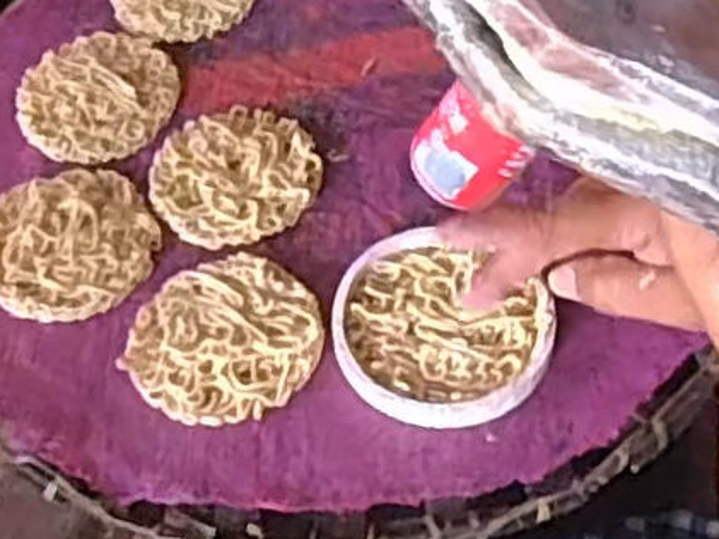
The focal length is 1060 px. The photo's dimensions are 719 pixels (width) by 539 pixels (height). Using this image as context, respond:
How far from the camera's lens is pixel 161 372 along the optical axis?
1.380 ft

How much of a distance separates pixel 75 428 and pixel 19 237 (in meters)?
0.094

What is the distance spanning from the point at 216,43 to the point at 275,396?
0.687 feet

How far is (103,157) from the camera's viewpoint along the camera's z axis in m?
0.487

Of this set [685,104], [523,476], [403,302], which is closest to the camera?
[685,104]

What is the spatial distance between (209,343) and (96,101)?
14.6cm

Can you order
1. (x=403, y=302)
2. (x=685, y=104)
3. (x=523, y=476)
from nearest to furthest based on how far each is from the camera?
(x=685, y=104) → (x=523, y=476) → (x=403, y=302)

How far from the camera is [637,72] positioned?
269 millimetres

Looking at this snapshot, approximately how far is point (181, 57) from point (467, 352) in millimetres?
219

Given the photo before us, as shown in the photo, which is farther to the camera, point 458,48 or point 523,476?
point 523,476

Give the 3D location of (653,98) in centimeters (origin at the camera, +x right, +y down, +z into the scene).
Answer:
(7.6, -4.5, 27.3)

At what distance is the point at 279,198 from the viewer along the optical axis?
46.8cm

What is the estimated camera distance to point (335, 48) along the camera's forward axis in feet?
1.709

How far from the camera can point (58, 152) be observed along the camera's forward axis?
485mm

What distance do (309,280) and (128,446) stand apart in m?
0.101

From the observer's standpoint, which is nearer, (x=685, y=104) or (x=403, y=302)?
(x=685, y=104)

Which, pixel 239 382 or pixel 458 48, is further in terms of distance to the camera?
pixel 239 382

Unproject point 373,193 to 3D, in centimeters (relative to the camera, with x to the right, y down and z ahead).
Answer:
(0.6, -3.5, 47.5)

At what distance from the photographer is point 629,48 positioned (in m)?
0.270

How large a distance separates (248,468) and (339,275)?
0.303 feet

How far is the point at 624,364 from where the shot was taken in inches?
16.63

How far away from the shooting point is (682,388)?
413 millimetres

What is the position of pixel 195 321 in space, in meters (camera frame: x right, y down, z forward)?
(-0.066, 0.020, 0.429)
